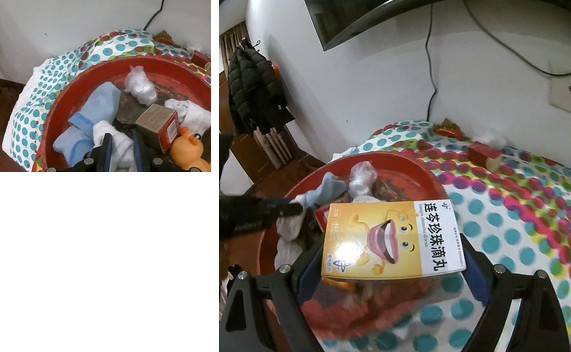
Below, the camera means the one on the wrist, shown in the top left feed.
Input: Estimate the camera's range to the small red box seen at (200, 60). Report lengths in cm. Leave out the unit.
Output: 26.5
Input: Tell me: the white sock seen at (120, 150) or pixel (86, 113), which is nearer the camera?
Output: white sock seen at (120, 150)
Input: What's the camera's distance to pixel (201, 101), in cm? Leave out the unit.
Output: 20.3
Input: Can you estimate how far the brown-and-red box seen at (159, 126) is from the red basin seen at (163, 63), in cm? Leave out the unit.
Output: 15.7
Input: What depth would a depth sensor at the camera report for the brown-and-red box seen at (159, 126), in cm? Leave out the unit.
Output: 12.9
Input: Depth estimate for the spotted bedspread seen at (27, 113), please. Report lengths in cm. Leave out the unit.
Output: 34.8
